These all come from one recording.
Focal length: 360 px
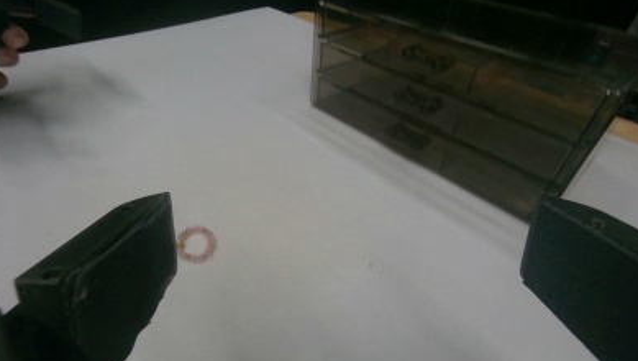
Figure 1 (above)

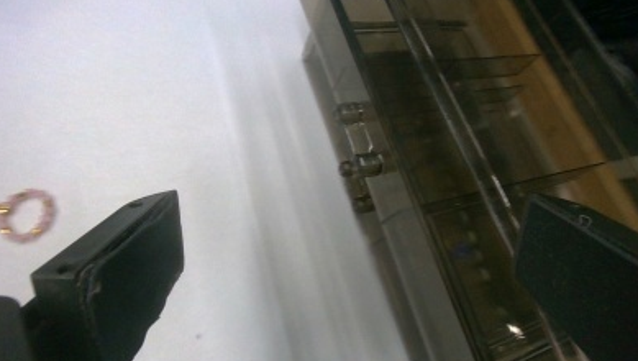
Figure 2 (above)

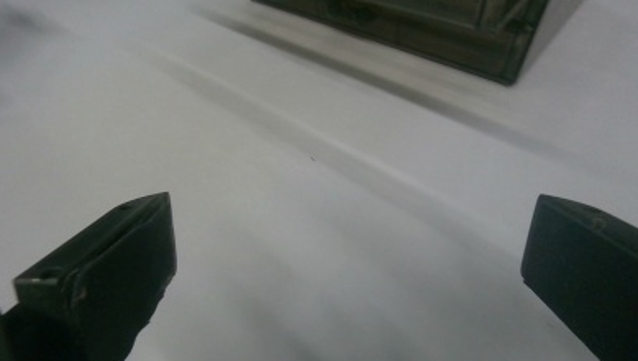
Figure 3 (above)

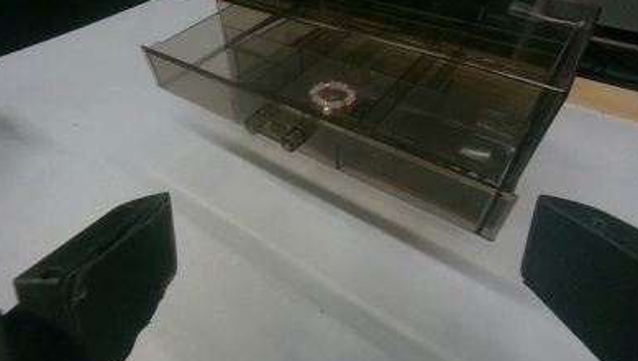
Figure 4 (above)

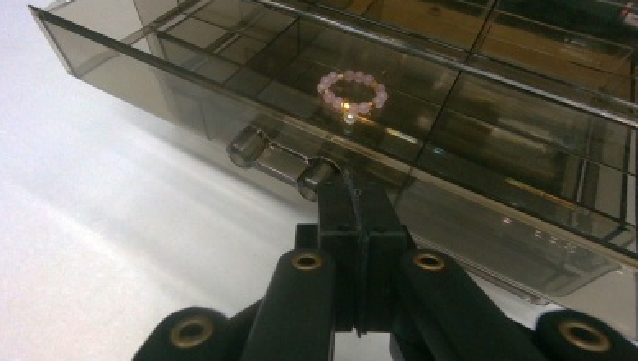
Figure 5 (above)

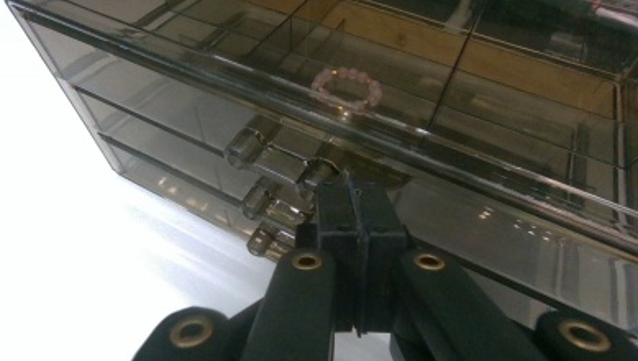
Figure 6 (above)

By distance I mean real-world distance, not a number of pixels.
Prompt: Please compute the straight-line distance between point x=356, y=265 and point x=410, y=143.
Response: ~38 millimetres

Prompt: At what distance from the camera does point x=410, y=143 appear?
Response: ~97 millimetres

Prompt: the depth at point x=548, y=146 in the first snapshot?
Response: ~226 millimetres

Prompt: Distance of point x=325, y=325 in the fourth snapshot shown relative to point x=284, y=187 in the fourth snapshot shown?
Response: ~110 millimetres

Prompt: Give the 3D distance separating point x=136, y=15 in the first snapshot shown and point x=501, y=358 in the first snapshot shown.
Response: ~638 millimetres

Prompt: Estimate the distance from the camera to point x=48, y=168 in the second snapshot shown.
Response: ~196 millimetres

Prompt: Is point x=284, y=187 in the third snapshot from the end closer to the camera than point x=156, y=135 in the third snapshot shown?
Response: nope

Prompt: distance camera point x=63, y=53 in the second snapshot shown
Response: ~225 millimetres

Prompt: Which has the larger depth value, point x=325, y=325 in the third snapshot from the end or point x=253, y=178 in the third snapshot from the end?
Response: point x=253, y=178 in the third snapshot from the end

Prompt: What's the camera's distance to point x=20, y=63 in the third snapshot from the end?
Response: ~416 millimetres

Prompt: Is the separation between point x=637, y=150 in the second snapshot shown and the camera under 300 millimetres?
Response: yep

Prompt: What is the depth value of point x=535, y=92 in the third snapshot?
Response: ~210 millimetres

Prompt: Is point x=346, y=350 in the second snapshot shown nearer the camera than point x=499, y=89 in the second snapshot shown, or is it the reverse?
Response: point x=346, y=350 in the second snapshot shown

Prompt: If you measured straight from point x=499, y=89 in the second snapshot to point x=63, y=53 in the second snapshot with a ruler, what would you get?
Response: ~294 millimetres

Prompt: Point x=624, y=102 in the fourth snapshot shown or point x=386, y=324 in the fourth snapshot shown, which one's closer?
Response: point x=386, y=324 in the fourth snapshot shown

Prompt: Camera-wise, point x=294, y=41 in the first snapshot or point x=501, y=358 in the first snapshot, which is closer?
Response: point x=501, y=358 in the first snapshot

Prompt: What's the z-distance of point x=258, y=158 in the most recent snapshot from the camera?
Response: ~121 millimetres

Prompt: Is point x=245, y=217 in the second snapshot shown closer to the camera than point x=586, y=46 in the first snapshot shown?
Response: yep

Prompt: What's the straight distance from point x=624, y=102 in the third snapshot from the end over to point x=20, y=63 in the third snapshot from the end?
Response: ~650 millimetres

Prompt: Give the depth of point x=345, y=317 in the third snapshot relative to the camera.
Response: ~139 millimetres

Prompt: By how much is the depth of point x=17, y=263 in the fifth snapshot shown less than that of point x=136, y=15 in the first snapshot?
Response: 381 millimetres

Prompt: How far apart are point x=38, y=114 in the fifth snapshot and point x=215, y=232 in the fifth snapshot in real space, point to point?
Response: ~161 millimetres

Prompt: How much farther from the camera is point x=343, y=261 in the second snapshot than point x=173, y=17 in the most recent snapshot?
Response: 38 millimetres

